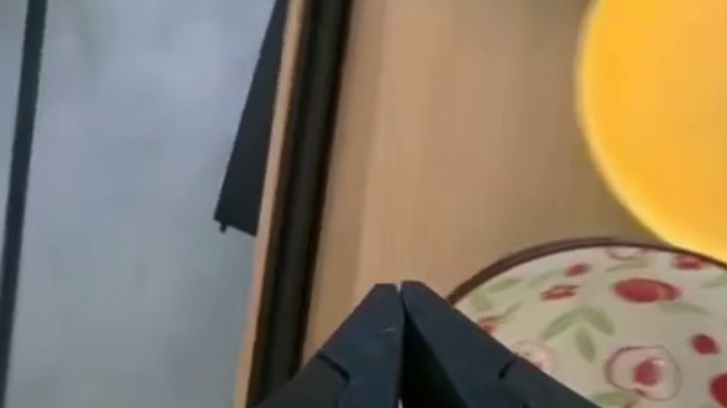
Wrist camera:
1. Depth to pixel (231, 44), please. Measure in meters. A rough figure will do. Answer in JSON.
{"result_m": 1.16}
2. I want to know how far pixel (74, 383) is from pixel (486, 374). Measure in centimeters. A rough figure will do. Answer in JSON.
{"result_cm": 146}
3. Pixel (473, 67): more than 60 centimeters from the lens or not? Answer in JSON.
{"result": false}
